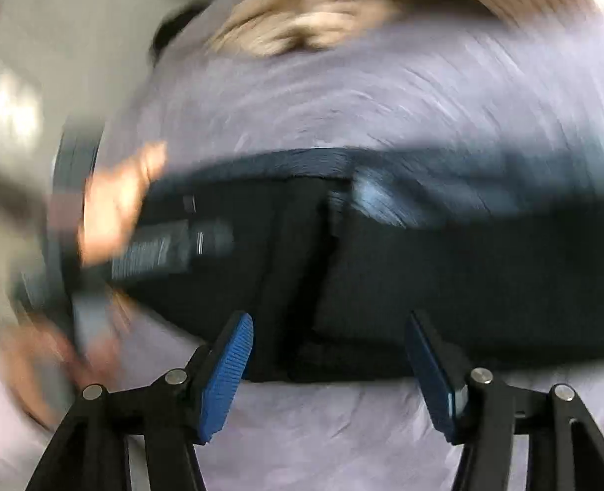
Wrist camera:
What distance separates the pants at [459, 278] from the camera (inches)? 7.5 in
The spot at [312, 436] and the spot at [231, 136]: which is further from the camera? the spot at [231, 136]
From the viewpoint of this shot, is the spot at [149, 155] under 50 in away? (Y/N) Y
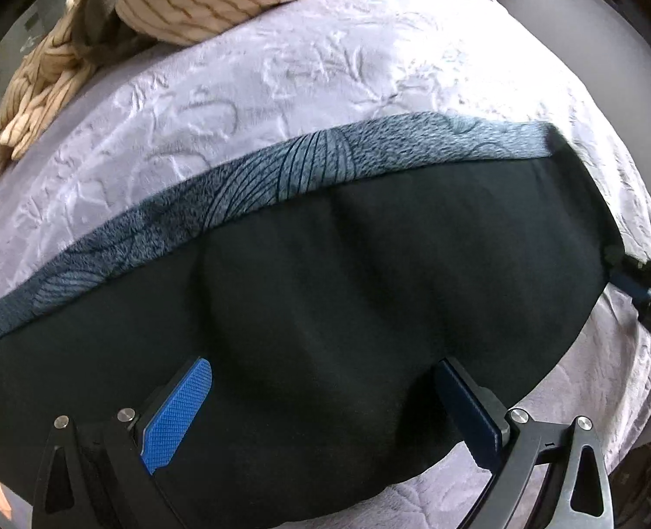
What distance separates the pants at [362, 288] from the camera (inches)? 4.7 in
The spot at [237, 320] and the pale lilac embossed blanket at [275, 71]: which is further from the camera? the pale lilac embossed blanket at [275, 71]
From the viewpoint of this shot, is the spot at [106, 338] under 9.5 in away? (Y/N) Y
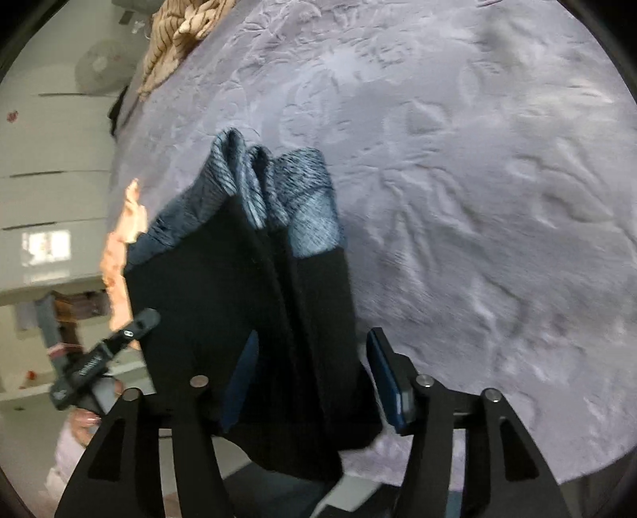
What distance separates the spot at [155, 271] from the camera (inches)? 7.9 in
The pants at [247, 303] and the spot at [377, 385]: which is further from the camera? the pants at [247, 303]
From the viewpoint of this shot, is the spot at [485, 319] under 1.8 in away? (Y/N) N
